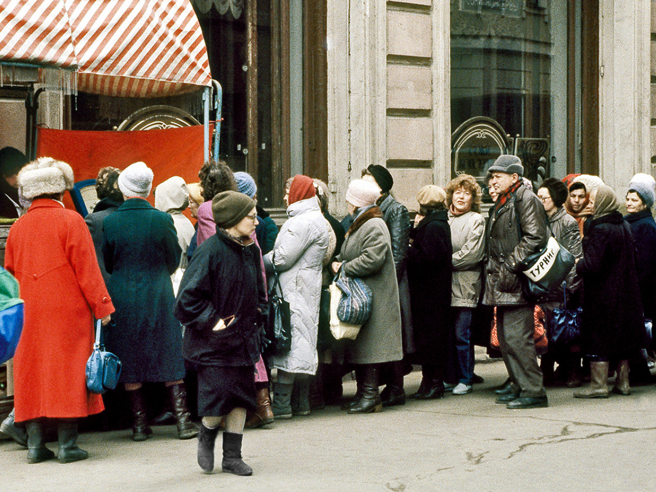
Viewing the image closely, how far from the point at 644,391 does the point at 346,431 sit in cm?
293

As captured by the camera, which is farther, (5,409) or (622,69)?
(622,69)

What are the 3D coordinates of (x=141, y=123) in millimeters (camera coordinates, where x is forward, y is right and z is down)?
(8988, -1675, -1099)

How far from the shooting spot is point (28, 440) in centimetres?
592

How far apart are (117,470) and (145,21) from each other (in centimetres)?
327

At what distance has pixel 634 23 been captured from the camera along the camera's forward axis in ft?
40.1

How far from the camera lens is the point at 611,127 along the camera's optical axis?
1246cm

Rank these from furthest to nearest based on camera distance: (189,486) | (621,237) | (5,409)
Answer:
(621,237), (5,409), (189,486)

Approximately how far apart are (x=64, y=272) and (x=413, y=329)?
118 inches

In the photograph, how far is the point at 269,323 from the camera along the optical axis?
6661mm

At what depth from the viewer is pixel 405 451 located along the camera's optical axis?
19.6 feet

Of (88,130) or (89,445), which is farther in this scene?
(88,130)

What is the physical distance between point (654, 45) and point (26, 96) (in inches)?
316

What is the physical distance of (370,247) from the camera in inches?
274

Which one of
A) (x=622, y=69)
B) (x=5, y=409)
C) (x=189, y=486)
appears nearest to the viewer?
(x=189, y=486)

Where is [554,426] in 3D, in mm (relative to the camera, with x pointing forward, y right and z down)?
(6688, 1519, 1207)

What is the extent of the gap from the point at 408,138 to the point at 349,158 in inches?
31.1

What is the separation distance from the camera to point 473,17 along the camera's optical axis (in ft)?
37.7

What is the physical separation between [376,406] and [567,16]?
723 centimetres

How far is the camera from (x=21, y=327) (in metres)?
3.81

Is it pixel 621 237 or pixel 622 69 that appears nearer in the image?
pixel 621 237

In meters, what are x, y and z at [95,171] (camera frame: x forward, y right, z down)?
(8.57, -1.99, -0.64)

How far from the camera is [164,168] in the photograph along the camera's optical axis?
8495 millimetres
